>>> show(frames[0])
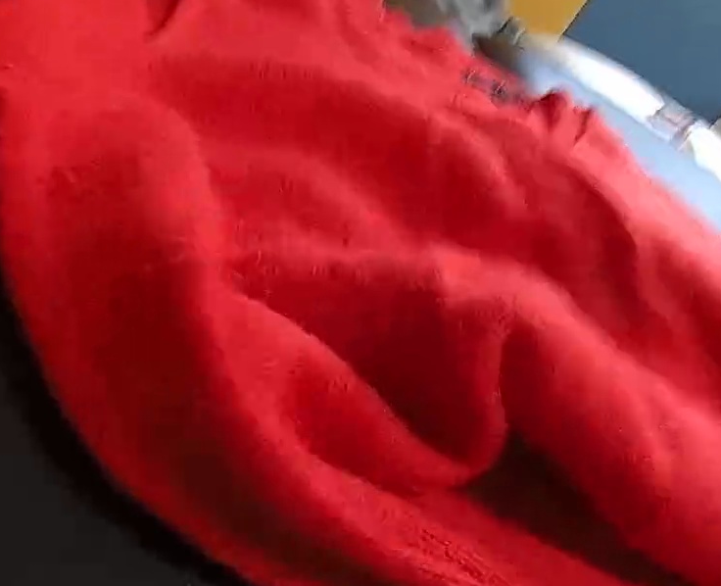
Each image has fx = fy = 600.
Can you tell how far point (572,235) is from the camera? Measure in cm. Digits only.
19
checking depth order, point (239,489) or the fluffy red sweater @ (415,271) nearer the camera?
point (239,489)
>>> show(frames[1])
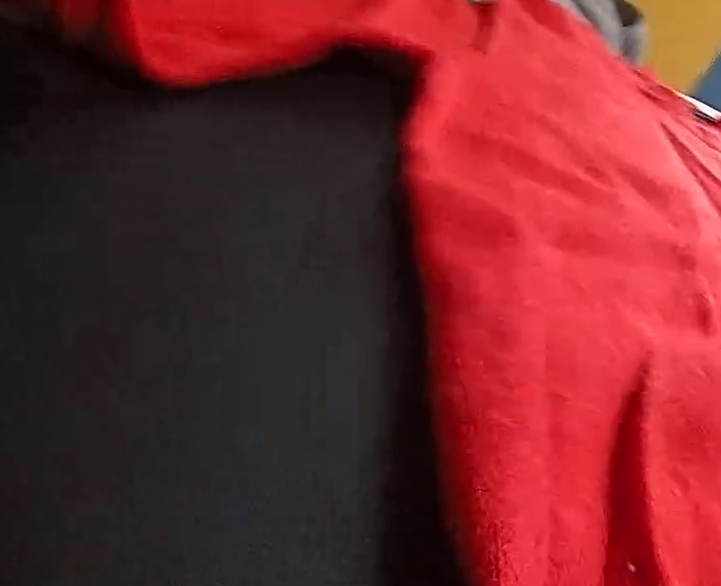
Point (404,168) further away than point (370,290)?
yes
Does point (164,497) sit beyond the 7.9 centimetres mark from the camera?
yes
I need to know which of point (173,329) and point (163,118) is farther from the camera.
point (163,118)
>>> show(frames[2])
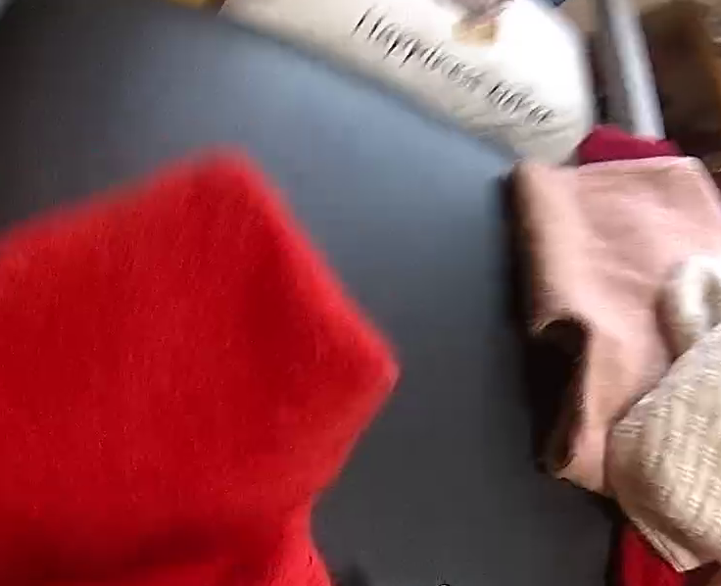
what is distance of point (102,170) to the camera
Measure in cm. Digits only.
29
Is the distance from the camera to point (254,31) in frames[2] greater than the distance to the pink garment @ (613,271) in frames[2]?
no
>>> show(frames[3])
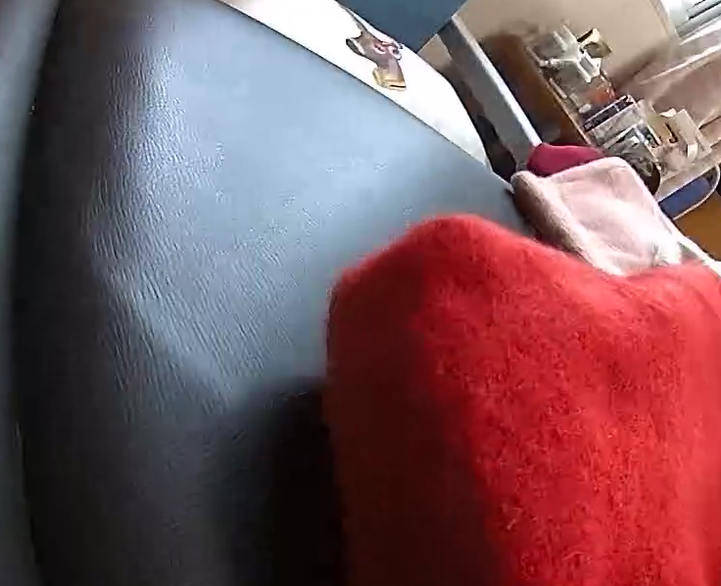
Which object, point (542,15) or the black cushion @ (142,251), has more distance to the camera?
point (542,15)
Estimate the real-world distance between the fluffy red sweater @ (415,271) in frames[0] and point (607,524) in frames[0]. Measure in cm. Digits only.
8
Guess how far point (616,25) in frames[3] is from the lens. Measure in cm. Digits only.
142
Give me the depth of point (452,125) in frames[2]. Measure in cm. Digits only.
46
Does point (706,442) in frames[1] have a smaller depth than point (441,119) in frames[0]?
yes
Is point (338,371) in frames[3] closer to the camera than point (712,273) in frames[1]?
yes
